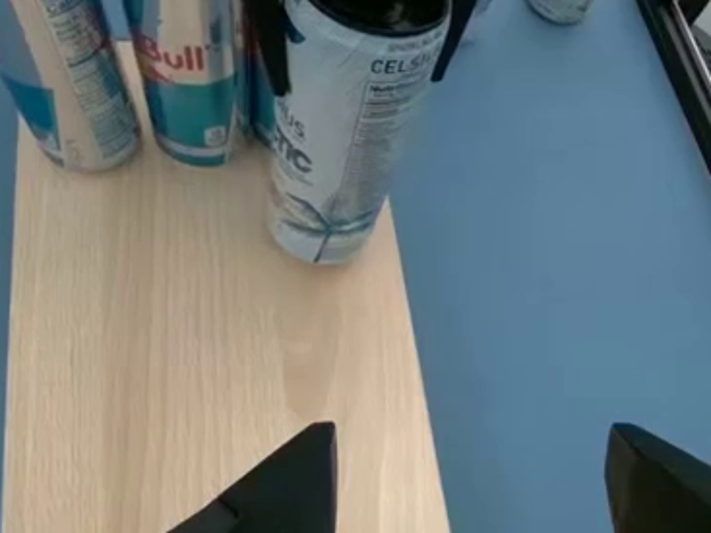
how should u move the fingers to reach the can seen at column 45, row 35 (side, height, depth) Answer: 16 centimeters to the left, then 8 centimeters up, then 18 centimeters forward
